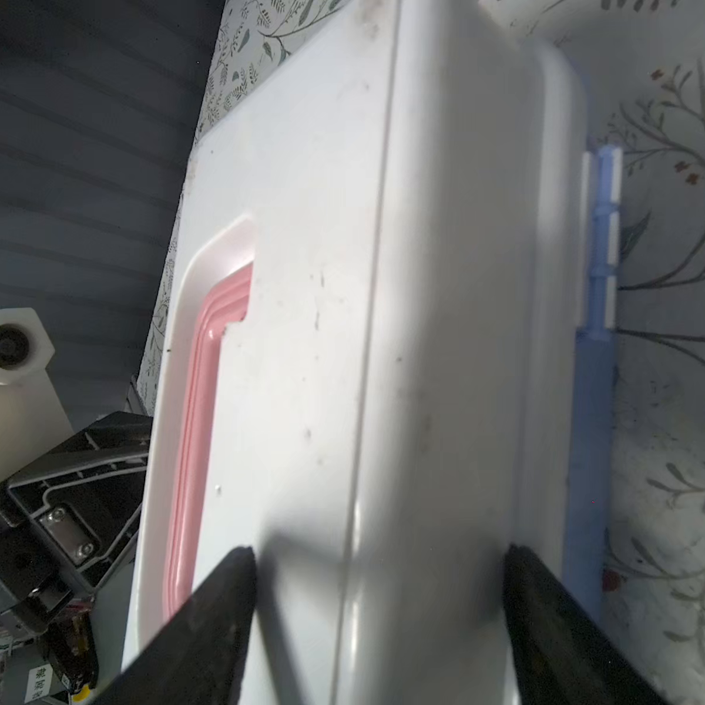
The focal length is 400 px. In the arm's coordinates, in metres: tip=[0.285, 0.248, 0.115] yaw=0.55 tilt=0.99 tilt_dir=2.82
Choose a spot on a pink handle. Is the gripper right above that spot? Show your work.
Pink handle: pixel (228, 299)
Where the gripper would land: (378, 569)
Gap right in the image ≈ -0.050 m
Gap up in the image ≈ 0.072 m
Image right, in the arm's axes = (cos(yaw), sin(yaw)) = (cos(0.55), sin(0.55)) = (0.853, 0.523)
Image up, in the arm's axes = (-sin(yaw), cos(yaw)) = (-0.523, 0.853)
Move = gap right × image right + gap up × image up = -0.050 × (0.853, 0.523) + 0.072 × (-0.523, 0.853) = (-0.080, 0.035) m
New position = tip + move = (0.285, 0.248) + (-0.080, 0.035) = (0.205, 0.283) m
Length of the move = √((-0.080)² + 0.035²) = 0.087 m
Lined up (within 0.02 m)? 0.087 ≥ 0.02, so no
